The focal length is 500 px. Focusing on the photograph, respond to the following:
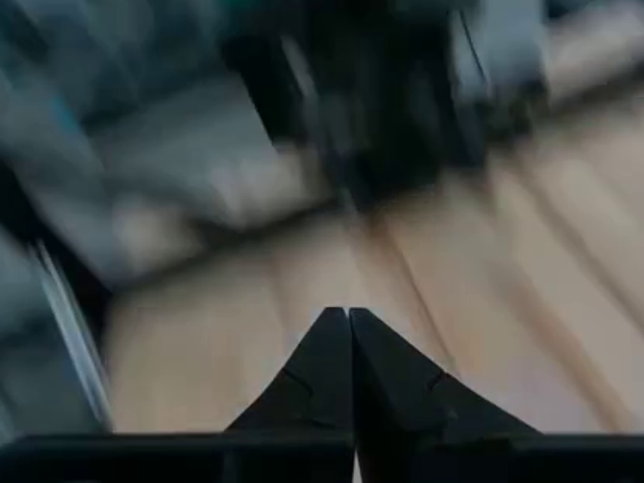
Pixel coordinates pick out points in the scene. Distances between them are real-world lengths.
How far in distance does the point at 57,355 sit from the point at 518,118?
1.872ft

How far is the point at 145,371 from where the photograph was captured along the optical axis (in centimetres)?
48.4

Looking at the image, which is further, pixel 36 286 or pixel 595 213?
pixel 36 286

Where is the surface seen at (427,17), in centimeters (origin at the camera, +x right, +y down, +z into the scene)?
(7.7, -16.5, 37.2)

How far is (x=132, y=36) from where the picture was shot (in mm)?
851

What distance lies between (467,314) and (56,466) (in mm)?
424

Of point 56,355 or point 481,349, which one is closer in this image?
point 481,349

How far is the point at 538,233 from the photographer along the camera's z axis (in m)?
0.465

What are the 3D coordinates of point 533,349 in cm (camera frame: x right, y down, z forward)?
(16.5, 8.4, 39.4)

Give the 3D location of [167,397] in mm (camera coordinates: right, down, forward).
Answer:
(-143, 144, 457)

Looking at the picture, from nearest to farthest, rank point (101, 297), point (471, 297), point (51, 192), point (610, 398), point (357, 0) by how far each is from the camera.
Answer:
point (610, 398) → point (357, 0) → point (471, 297) → point (51, 192) → point (101, 297)

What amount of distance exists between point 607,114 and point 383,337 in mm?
555

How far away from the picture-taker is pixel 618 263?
423 mm

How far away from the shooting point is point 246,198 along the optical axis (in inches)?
23.12

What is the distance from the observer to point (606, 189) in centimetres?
47.6

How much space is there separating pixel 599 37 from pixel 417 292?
41.2 cm

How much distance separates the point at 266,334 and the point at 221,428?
94 millimetres

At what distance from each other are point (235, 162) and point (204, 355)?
27.1cm

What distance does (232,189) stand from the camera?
60.3 cm

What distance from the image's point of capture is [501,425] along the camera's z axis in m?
0.061

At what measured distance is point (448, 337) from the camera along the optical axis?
422mm

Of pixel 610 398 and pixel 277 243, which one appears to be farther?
pixel 277 243

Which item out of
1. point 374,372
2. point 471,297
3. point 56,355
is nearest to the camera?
point 374,372
